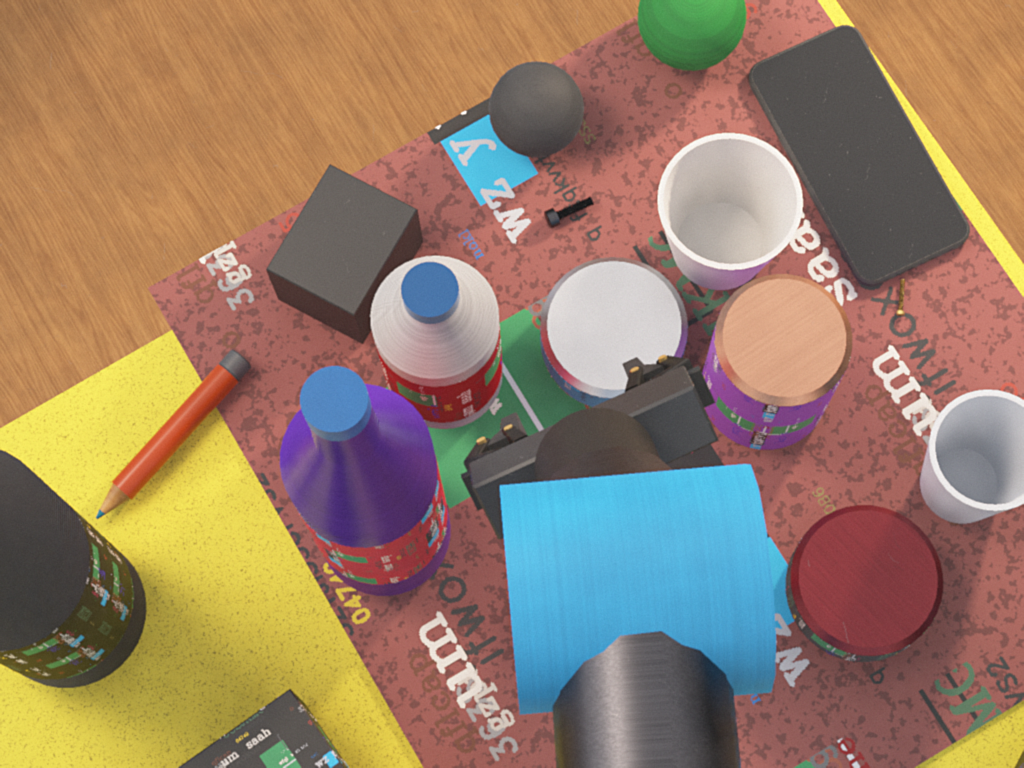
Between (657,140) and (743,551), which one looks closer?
(743,551)

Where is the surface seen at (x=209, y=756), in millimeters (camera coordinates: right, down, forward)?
(-160, 197, 1101)

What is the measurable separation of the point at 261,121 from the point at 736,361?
1.193 metres

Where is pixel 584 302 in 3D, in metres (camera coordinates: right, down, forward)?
(0.042, -0.047, 1.199)

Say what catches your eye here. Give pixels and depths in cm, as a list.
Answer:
- cup [728,208]: 124.6 cm

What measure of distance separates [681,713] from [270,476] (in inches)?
18.59

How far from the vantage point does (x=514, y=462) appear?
0.989 meters

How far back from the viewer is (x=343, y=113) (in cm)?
220.8

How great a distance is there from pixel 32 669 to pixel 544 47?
126.6 centimetres

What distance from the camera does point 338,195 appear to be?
1193mm

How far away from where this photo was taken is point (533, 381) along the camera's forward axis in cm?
122.4

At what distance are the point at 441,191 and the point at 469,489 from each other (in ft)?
0.948

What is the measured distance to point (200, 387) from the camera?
1211mm

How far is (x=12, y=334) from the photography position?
7.054 ft

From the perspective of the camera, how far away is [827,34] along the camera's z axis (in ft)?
4.165

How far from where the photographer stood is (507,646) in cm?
118.3

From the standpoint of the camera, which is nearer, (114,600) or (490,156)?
(114,600)

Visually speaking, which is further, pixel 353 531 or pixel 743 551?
pixel 353 531
